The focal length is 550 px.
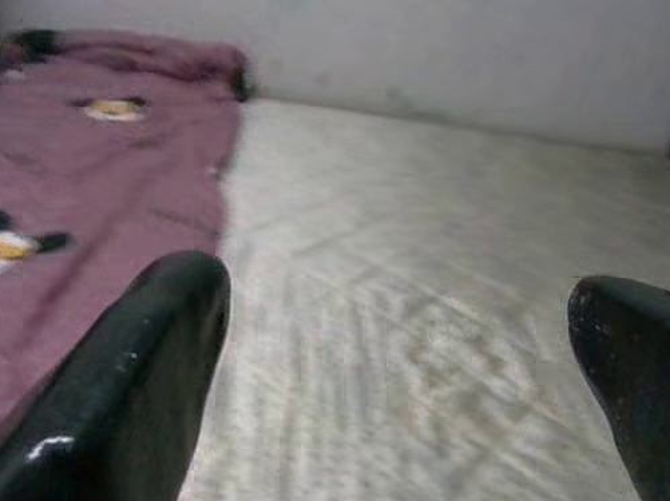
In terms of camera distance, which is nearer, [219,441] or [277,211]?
[219,441]

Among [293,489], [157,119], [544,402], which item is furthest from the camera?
[157,119]

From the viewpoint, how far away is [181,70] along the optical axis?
3.890ft

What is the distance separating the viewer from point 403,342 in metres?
0.65

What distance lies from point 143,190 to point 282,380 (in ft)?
1.29

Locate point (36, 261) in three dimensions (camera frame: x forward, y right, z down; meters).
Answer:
(0.637, -0.338, 0.012)

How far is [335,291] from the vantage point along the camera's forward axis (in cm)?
71.5

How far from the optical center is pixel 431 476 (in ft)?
1.63

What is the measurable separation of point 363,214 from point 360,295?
0.739 feet

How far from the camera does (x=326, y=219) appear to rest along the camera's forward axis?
34.40 inches

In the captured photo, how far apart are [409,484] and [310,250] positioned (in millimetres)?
384

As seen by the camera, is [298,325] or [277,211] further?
[277,211]

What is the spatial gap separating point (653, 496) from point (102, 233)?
2.331 ft

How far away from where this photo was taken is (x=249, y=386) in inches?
22.09

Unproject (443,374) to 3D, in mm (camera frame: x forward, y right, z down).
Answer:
(613, 123, 142)

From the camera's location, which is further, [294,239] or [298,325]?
[294,239]

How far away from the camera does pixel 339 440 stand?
51.9 centimetres

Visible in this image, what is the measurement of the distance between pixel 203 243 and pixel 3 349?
0.28 metres

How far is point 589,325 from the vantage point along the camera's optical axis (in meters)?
0.09

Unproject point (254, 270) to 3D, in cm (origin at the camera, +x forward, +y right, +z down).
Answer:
(73.0, -10.6, 2.7)

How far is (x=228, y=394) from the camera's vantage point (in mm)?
548

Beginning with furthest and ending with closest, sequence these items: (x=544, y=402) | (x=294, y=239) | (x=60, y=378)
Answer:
(x=294, y=239), (x=544, y=402), (x=60, y=378)

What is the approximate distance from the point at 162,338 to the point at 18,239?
69.7 cm
